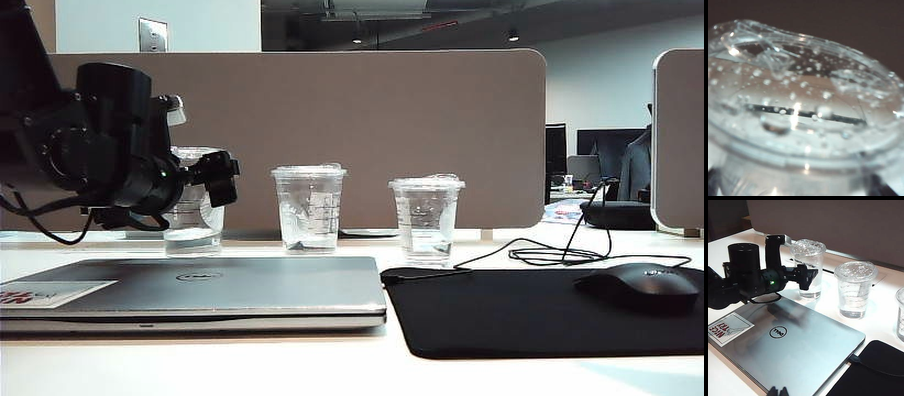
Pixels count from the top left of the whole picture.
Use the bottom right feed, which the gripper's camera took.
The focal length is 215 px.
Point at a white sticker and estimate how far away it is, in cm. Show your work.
Pixel: (727, 329)
Opposite edges: (710, 339), (744, 318)
Size in the image = √((744 - 710)² + (339 - 318)²) = 40 px
Real size ≈ 9.5 cm
Depth = focal length · real size / size in the image = 215 · 9.5 / 40 = 51.1 cm
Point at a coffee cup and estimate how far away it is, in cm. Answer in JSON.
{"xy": [809, 255], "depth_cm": 54.5}
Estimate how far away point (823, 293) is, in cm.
65.6
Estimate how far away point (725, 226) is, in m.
2.677
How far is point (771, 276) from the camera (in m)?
0.492
